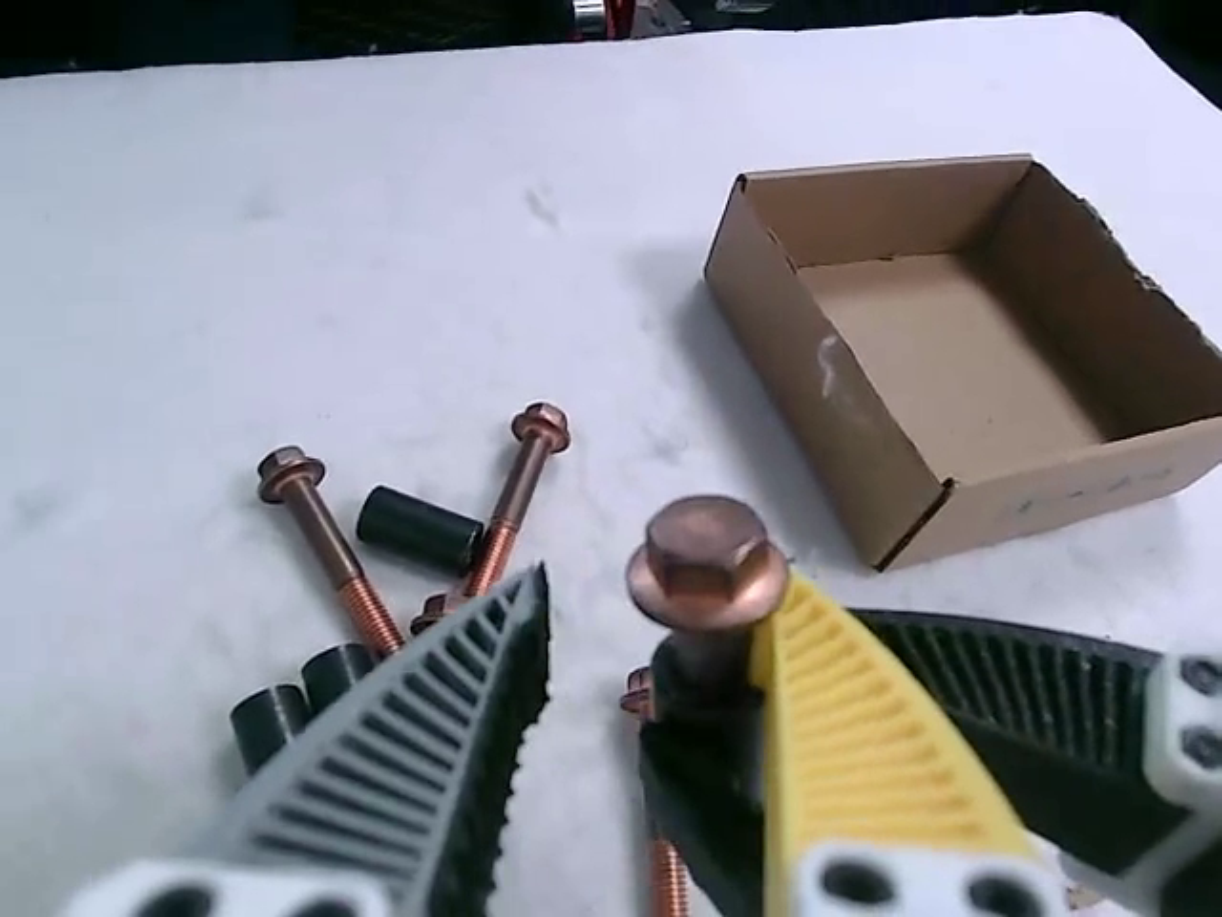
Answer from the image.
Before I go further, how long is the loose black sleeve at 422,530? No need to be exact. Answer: 36 millimetres.
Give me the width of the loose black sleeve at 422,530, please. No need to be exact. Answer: 17 millimetres.
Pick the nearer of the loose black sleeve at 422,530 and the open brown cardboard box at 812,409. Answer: The loose black sleeve.
